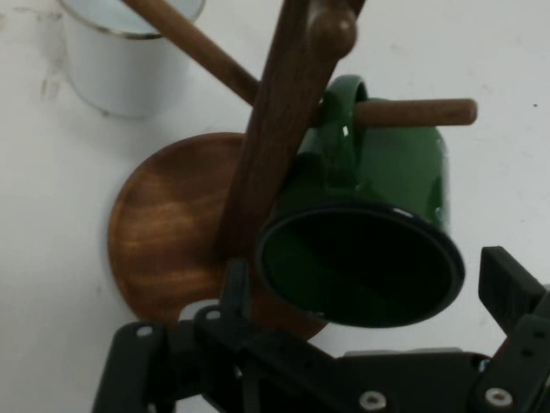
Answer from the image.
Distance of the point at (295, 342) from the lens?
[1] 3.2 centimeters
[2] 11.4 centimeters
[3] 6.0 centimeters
[2]
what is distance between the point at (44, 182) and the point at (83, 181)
2.1 centimeters
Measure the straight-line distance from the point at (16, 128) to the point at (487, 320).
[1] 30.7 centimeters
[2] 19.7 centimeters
[1]
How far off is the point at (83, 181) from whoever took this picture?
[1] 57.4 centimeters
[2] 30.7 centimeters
[2]
